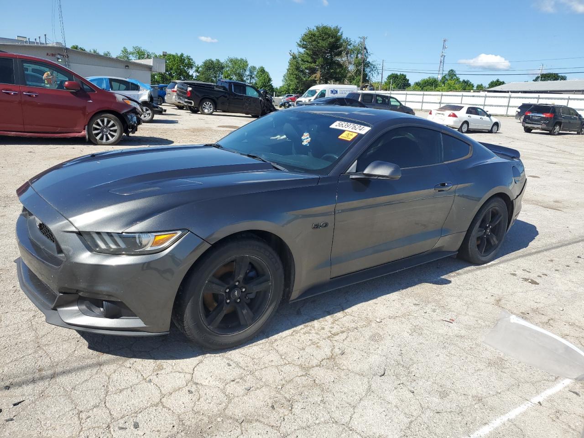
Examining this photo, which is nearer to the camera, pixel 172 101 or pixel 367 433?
pixel 367 433

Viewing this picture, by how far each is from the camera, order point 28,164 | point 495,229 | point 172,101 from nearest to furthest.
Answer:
point 495,229, point 28,164, point 172,101

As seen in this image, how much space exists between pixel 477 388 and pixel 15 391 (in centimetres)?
265

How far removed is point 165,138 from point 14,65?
12.9 ft

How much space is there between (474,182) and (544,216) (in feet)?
11.9

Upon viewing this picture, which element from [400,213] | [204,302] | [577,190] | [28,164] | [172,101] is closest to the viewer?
[204,302]

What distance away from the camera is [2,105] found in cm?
873

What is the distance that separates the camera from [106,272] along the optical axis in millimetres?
2352

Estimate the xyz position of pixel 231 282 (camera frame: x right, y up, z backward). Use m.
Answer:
(-0.38, -0.40, -2.79)

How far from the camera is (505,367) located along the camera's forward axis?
299 cm

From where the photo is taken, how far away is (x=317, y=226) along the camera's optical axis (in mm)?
3076

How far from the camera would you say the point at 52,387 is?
242 cm

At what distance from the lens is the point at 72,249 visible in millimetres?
2385

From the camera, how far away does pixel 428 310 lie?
3.68 meters

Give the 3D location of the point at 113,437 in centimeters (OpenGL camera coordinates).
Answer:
(-85, -104, -212)

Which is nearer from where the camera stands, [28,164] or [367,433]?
[367,433]

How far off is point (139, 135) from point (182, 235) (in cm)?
1071

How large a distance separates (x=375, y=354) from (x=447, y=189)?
5.86 ft

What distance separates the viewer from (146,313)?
2.47 m

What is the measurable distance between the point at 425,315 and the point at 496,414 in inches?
44.8

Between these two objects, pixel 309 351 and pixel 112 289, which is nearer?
pixel 112 289

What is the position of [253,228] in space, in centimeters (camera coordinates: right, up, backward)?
(-24, -6, -273)

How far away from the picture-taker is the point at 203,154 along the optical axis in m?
3.59
